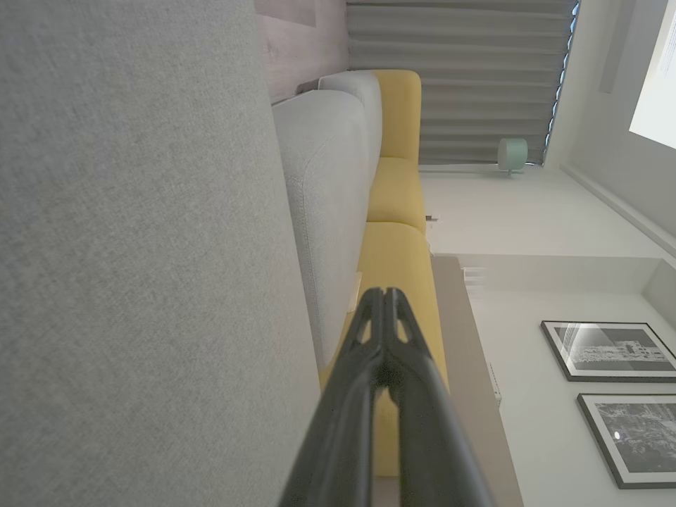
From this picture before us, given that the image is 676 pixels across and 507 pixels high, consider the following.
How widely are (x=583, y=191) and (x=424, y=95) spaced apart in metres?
1.80

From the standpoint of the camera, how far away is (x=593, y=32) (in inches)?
113.99

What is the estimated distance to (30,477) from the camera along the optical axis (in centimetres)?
12.8

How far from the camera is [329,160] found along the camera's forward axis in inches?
31.26

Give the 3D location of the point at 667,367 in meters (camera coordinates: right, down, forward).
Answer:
(1.644, 0.568, 1.466)

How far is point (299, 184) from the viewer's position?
650mm

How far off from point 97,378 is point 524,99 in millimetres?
4064

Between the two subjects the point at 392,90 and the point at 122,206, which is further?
the point at 392,90

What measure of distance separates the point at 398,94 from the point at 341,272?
2269mm

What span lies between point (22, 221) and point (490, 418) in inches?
50.75

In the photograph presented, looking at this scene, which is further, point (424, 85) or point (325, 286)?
point (424, 85)

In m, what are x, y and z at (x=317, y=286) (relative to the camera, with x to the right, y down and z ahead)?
(-0.043, 0.070, 0.741)

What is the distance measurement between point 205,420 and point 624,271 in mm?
2583

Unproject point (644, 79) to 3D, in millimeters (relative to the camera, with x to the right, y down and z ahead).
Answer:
(2348, -1359, 2355)

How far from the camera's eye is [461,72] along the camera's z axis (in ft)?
10.80

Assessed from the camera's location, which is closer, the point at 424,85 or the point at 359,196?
the point at 359,196

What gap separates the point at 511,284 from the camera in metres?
2.13

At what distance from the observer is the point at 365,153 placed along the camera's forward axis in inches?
56.32

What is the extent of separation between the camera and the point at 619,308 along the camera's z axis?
1918 mm

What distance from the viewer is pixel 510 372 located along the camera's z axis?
159.0 centimetres

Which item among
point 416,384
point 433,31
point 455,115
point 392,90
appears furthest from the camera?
point 455,115

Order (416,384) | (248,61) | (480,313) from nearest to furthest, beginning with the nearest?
(416,384) < (248,61) < (480,313)

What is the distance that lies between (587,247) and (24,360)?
8.491 ft
